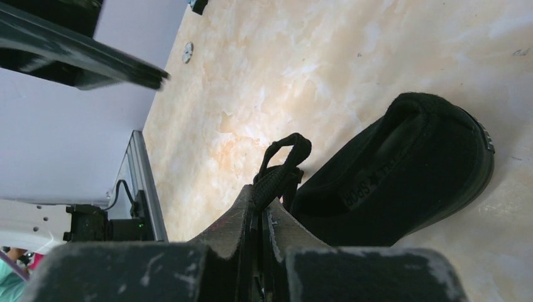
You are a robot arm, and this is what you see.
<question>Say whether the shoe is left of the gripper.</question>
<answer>No.</answer>
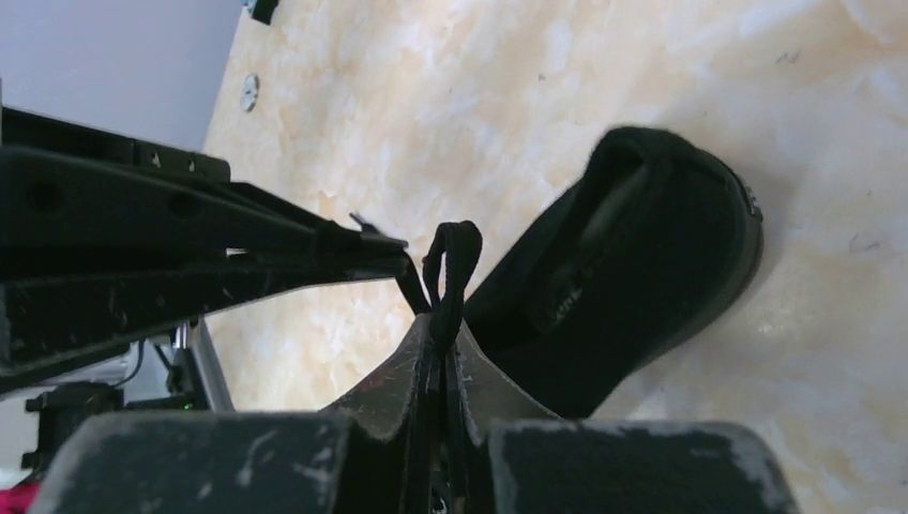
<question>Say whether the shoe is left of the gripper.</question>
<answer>No.</answer>
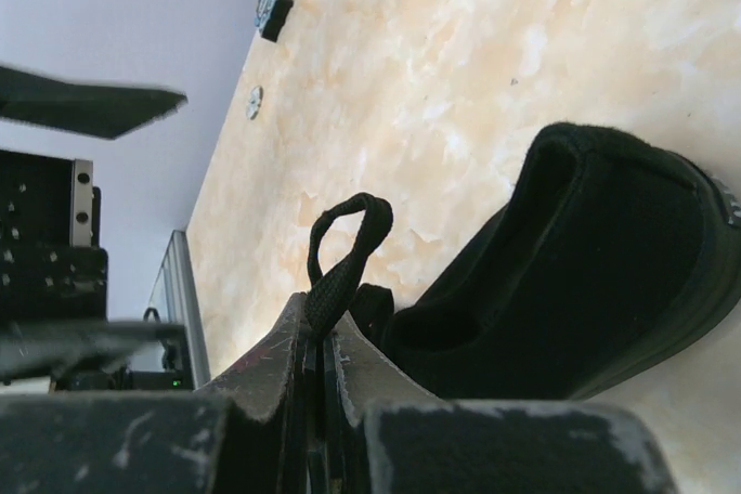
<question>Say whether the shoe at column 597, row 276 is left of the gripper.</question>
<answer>No.</answer>
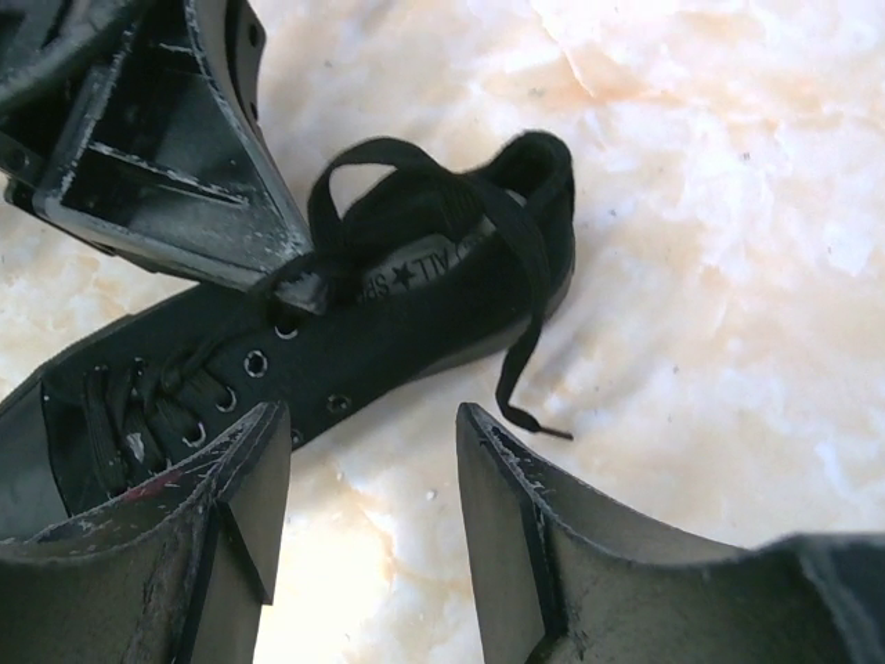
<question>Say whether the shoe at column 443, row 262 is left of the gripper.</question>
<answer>No.</answer>
